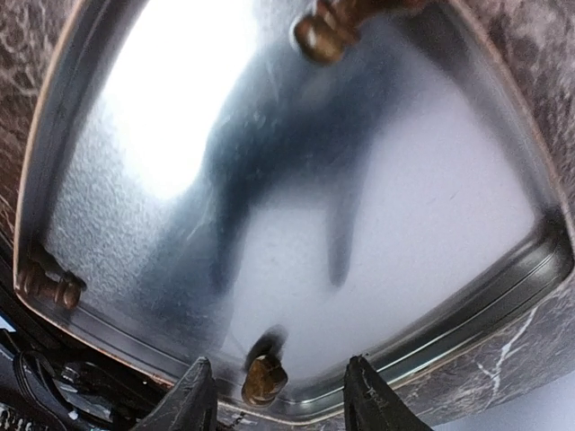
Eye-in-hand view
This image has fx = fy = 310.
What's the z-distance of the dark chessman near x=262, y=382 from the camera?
119 mm
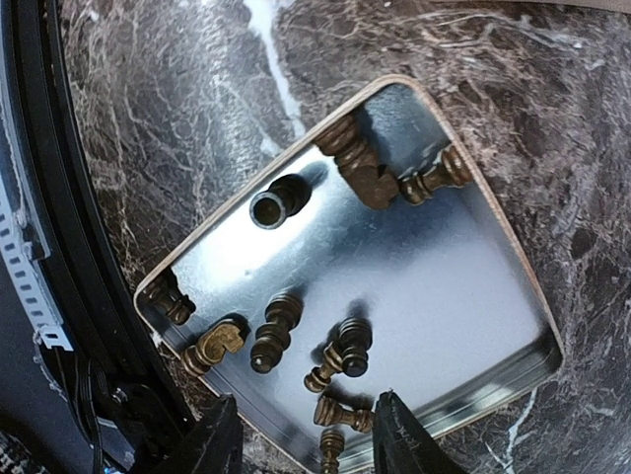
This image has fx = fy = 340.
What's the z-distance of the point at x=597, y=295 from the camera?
132 mm
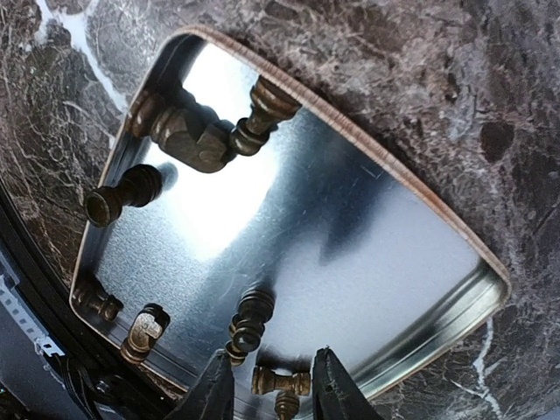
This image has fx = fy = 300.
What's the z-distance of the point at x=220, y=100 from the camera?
100 mm
